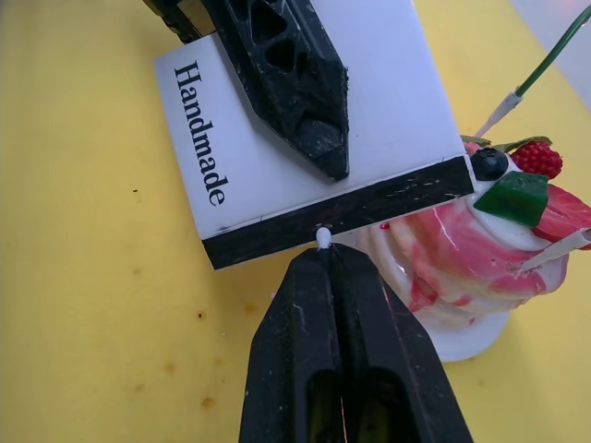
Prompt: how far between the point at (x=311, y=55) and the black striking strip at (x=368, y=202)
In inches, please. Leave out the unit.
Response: 1.6

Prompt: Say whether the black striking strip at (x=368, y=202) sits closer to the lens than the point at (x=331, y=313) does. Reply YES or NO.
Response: NO.

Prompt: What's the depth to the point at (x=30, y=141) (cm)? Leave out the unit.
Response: 17.2

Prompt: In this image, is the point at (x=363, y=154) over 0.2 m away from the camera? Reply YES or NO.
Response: NO.

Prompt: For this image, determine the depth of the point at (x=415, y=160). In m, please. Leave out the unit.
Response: 0.097

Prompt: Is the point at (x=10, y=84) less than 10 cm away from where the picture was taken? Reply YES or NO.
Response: NO.

